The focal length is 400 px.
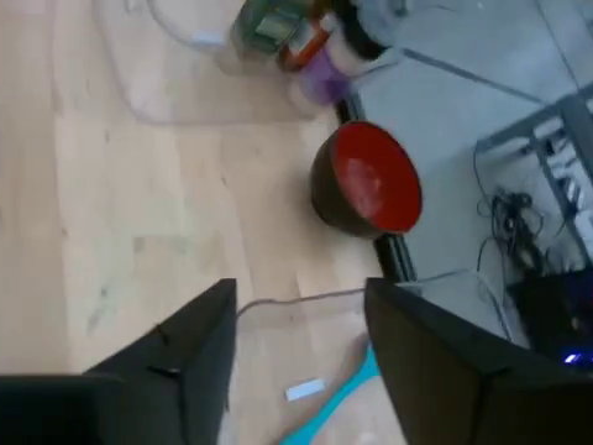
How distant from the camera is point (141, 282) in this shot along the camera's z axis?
27.2 centimetres

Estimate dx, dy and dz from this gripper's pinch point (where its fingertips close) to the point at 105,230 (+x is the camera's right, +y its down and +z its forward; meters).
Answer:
(-0.135, -0.014, 0.159)

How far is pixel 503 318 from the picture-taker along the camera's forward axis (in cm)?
207.6

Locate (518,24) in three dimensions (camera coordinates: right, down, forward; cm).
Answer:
(199.8, -179.9, 379.4)

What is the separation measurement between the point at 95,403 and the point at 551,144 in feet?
9.819

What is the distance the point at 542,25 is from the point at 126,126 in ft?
16.456

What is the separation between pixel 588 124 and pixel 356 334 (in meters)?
2.377

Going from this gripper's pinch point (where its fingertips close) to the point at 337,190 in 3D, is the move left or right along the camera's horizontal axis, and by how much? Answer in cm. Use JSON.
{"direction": "right", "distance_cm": 3.3}

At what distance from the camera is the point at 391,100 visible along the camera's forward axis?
2.169 m

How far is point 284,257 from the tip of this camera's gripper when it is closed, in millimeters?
245

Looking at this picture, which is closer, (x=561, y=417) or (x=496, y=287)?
(x=561, y=417)

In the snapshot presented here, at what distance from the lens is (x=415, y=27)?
8.663 feet

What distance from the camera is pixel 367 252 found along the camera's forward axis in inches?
16.47

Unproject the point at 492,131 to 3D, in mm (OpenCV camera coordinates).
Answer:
(1286, -601, 2759)

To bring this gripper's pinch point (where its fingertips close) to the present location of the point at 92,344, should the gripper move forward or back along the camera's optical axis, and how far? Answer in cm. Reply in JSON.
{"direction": "forward", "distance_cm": 13.1}

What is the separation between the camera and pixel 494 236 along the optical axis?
2307 mm

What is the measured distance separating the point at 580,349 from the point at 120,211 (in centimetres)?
234.6

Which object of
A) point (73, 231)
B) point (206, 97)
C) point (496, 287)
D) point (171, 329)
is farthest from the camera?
point (496, 287)

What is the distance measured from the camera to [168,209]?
0.303 metres

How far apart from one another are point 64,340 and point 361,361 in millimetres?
246

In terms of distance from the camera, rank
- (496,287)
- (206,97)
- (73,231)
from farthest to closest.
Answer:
1. (496,287)
2. (206,97)
3. (73,231)

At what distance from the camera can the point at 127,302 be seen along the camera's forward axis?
26.2 cm

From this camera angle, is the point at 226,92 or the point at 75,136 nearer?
the point at 75,136

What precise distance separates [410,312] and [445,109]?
2.651m

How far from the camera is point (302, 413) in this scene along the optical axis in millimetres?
312

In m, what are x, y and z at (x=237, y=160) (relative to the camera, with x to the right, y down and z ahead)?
(-0.054, -0.056, 0.358)
